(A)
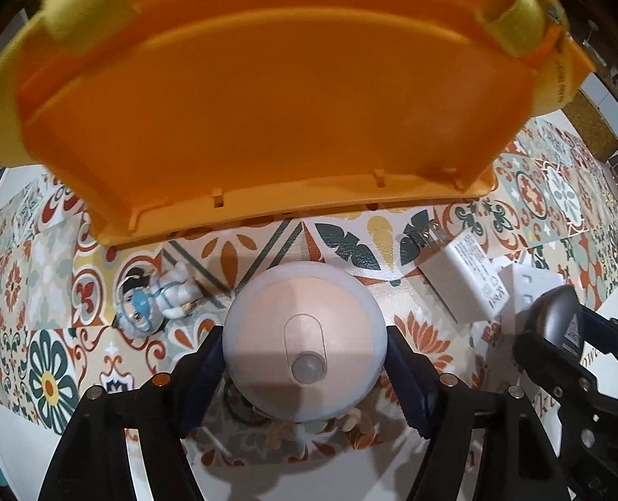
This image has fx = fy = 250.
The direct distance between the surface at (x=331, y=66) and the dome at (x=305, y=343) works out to 9.8 centimeters.
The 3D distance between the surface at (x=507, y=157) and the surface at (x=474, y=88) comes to 17.9 centimeters.
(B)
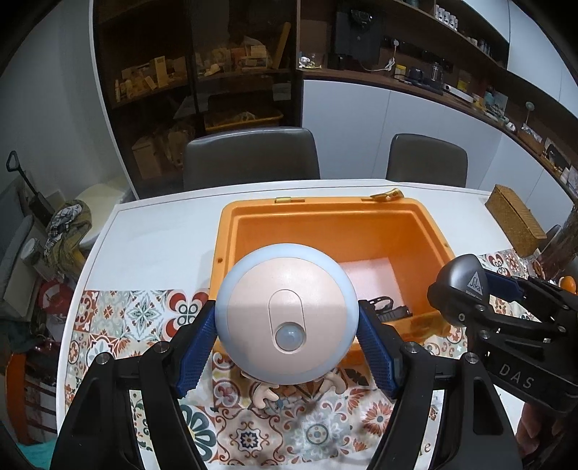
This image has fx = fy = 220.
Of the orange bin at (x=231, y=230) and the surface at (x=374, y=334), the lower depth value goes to the surface at (x=374, y=334).
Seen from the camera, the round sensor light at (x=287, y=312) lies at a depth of 9.2 centimeters.
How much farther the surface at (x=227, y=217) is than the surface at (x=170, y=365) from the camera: 20.0 centimeters.
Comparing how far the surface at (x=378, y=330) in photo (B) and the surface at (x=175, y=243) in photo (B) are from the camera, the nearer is the surface at (x=378, y=330) in photo (B).
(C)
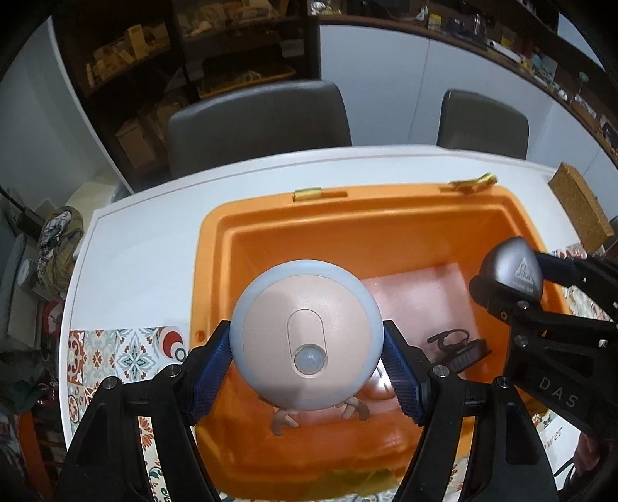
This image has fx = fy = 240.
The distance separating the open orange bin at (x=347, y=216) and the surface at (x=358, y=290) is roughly 8.4 centimeters.
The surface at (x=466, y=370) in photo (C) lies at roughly 21.1 centimeters from the camera.
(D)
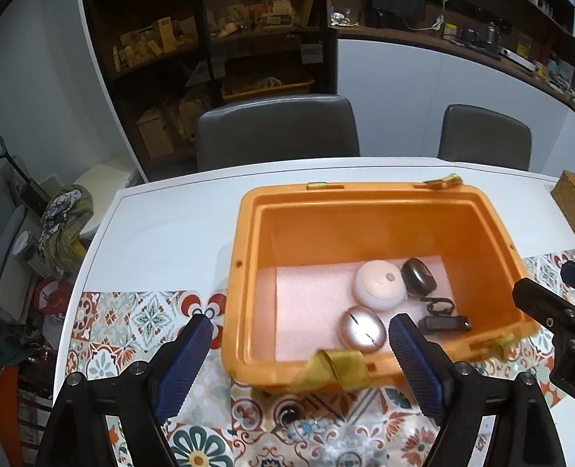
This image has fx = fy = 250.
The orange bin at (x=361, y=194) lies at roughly 25.9 centimeters from the camera.
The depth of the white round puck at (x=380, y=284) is 29.1 centimeters.
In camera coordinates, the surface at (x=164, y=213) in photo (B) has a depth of 49.2 centimeters.
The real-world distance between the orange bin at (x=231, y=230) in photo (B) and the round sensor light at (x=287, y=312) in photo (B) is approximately 19.0 centimeters.
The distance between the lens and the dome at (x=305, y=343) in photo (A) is 9.0 centimeters.
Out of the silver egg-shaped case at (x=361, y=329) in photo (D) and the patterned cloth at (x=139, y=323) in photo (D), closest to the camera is the silver egg-shaped case.
